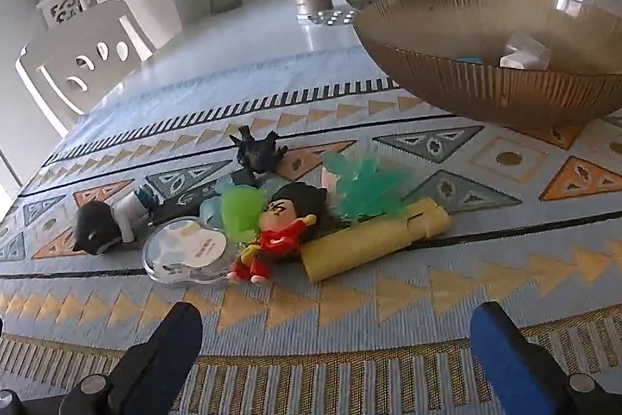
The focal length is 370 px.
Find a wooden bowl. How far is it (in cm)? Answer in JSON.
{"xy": [413, 34], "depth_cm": 33.6}
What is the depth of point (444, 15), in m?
0.35
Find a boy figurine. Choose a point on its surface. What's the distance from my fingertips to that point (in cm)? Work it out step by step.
Where the fingertips would meet: at (336, 307), depth ≈ 12.9 cm
Boy figurine: at (298, 206), depth ≈ 18.8 cm
Ahead = object depth − fingertip depth = 18.8 − 12.9 = 5.9 cm
Right of the fingertips ≈ -1.9 cm
Down from the fingertips ≈ -3.6 cm
Distance = √(ahead² + right² + down²) = √(5.9² + (-1.9)² + (-3.6)²) = 7.2 cm
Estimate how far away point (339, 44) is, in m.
0.45
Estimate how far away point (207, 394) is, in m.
0.14
